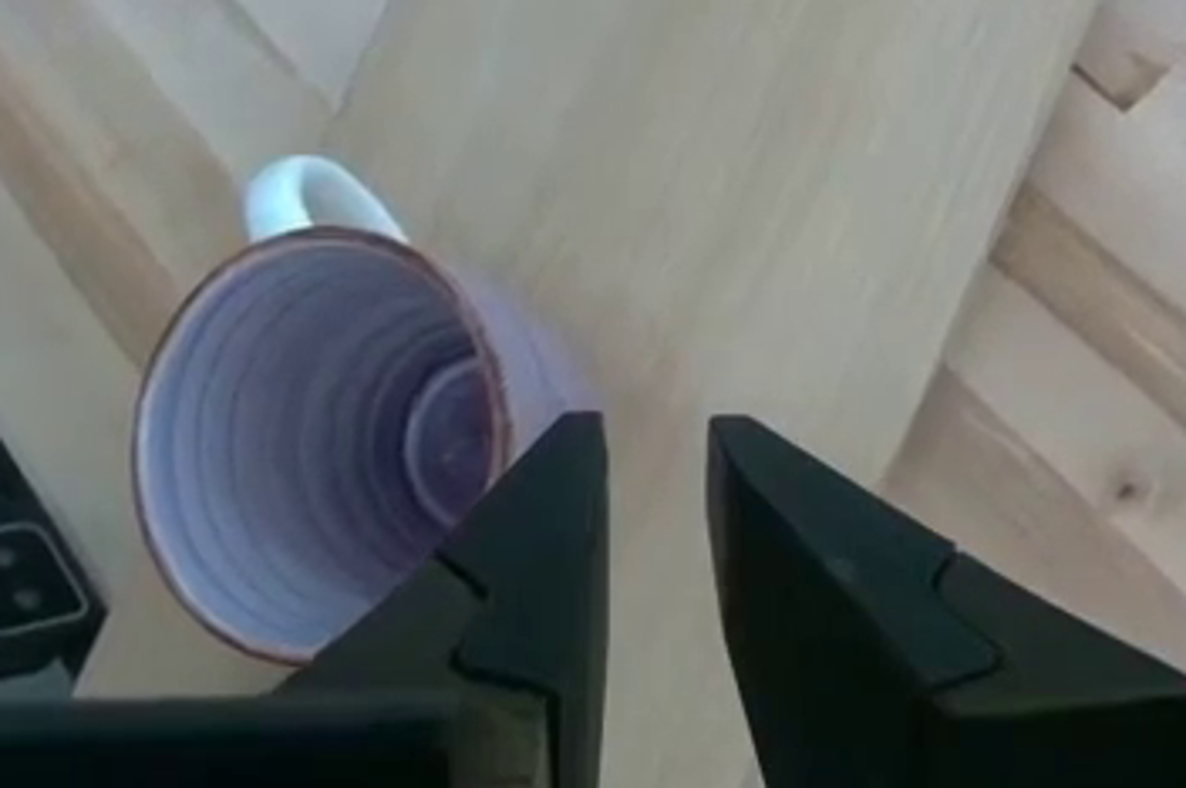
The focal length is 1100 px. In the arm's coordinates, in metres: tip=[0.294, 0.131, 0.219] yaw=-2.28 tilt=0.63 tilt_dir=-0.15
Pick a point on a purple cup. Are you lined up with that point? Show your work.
Purple cup: pixel (331, 446)
Spot straight below the gripper: (908, 456)
Error right in the picture ~ -0.134 m
Error up in the picture ~ 0.002 m
Picture right, in the arm's axes = (cos(yaw), sin(yaw)) = (cos(-2.28), sin(-2.28)) = (-0.651, -0.759)
Picture up, in the arm's axes = (-sin(yaw), cos(yaw)) = (0.759, -0.651)
Move = error right * picture right + error up * picture up = -0.134 * (-0.651, -0.759) + 0.002 * (0.759, -0.651) = (0.089, 0.100) m
Goal = tip + move = (0.294, 0.131) + (0.089, 0.100) = (0.383, 0.231) m
Distance to move = sqrt(0.089**2 + 0.100**2) = 0.134 m
Lined up (within 0.02 m)? 0.134 >= 0.02, so no
